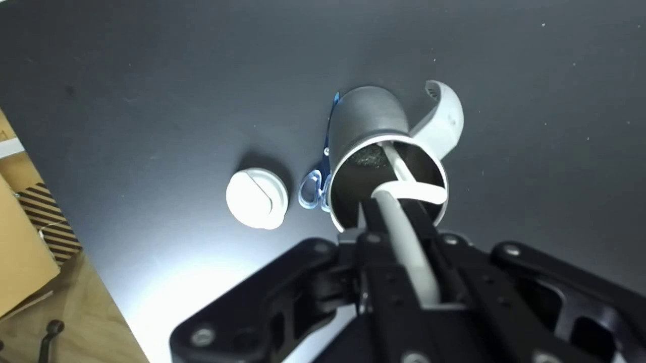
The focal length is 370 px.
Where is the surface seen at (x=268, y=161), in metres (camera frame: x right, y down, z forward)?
(-0.077, -0.030, 0.508)

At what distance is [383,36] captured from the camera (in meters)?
0.44

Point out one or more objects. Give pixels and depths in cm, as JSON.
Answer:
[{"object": "white curved handle", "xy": [412, 247], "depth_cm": 13.0}]

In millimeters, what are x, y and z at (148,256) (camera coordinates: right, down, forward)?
(-281, 116, 589)

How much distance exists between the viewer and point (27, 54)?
0.48m

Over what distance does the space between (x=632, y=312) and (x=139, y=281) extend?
0.66 m

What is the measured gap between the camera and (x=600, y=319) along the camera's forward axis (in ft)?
0.32

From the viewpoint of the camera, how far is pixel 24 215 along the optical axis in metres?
1.23

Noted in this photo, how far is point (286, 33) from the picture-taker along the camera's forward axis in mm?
444

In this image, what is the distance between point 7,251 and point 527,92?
1462 millimetres

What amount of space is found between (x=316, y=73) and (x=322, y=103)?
38 millimetres

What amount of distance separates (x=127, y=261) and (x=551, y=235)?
64.0 centimetres

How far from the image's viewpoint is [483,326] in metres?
0.09

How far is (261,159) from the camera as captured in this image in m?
0.51

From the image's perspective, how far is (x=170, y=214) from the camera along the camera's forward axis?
55.4cm

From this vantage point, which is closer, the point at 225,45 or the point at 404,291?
the point at 404,291

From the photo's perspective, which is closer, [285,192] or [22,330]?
[285,192]

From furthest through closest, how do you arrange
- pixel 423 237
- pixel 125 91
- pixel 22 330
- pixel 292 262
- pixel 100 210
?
pixel 22 330
pixel 100 210
pixel 125 91
pixel 423 237
pixel 292 262
